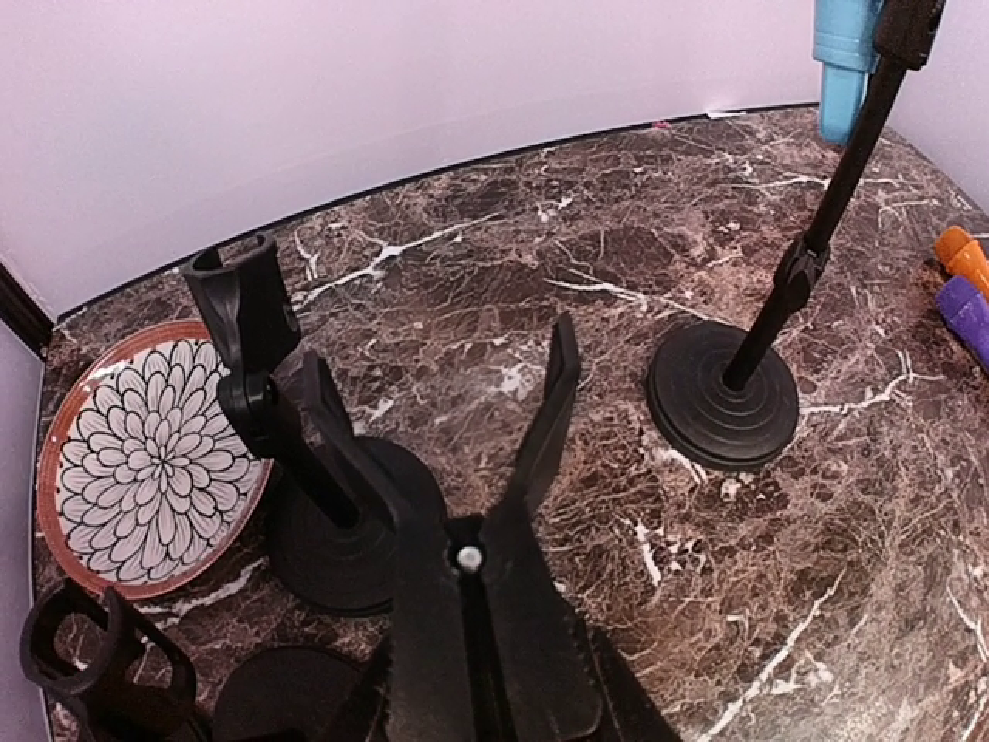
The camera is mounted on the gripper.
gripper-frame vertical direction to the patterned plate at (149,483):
down
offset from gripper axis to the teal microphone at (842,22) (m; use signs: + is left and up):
(-0.138, +0.155)
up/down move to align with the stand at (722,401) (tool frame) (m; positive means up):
-0.059
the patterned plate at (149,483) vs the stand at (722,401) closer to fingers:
stand
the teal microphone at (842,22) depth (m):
0.141
